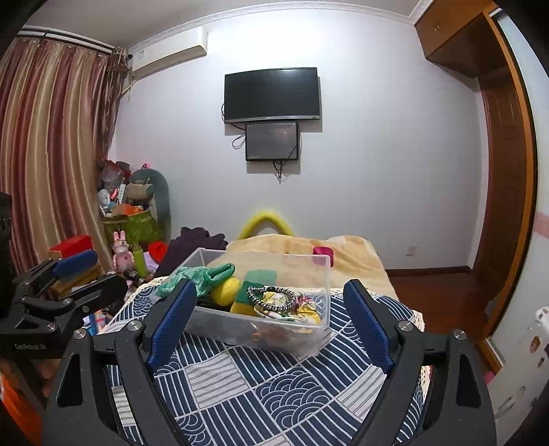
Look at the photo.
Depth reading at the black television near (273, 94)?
The black television near (273, 94) appears at a camera distance of 1.35m.
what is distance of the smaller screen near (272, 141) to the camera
The distance from the camera to the smaller screen near (272, 141) is 1.45m.
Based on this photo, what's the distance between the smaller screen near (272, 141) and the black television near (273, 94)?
The black television near (273, 94) lies at a distance from the smaller screen near (272, 141) of about 0.37m.
